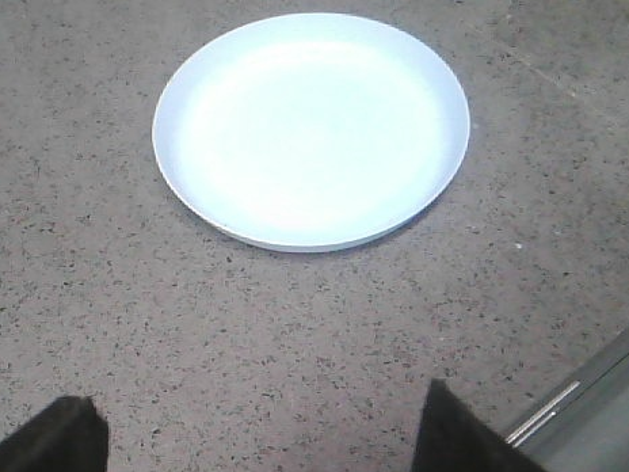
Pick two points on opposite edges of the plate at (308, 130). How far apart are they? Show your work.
Real span: about 18.1 cm
Opposite edges: (153, 132), (468, 132)
Apparent span = 468 - 153 = 315 px
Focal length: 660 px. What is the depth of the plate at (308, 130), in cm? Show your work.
Distance from the camera = focal length * real span / apparent span = 660 * 18.1 / 315 = 37.9 cm
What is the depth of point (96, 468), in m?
0.113
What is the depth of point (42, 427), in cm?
9.9
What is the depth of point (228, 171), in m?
0.392
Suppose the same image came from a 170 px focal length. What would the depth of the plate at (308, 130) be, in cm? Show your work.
Distance from the camera = focal length * real span / apparent span = 170 * 18.1 / 315 = 9.8 cm
